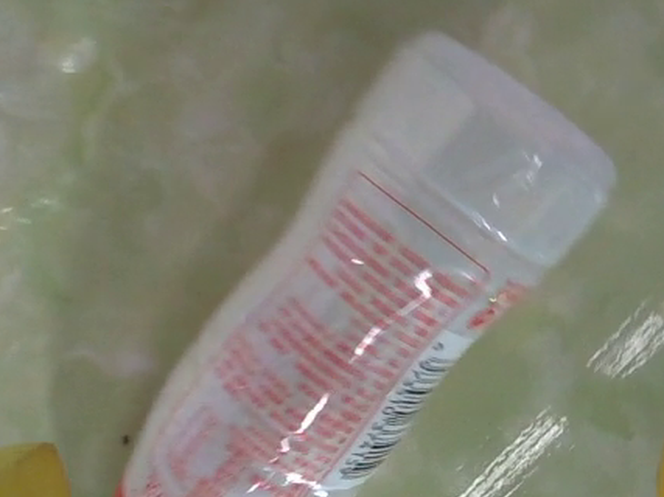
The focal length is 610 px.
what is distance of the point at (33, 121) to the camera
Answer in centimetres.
18.4 centimeters

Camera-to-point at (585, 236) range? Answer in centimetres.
16.8 centimeters

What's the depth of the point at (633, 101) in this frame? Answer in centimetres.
16.3 centimeters

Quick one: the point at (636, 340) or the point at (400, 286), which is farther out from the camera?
the point at (636, 340)

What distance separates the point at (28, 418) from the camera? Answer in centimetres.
19.5 centimeters

